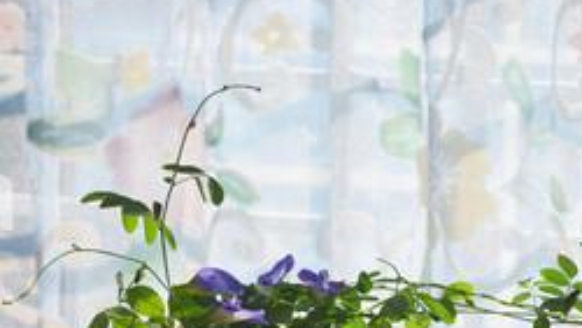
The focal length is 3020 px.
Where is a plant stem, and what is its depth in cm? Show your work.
Pixel: (178, 161)
Endpoints: (166, 284), (217, 87)
Span in pixels = √((217 - 166)² + (284 - 87)²) = 203 px
Physical span ≈ 13.1 cm
Depth = focal length · physical span / span in pixels = 3020 · 13.1 / 203 = 194.9 cm
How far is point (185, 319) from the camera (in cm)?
188.3
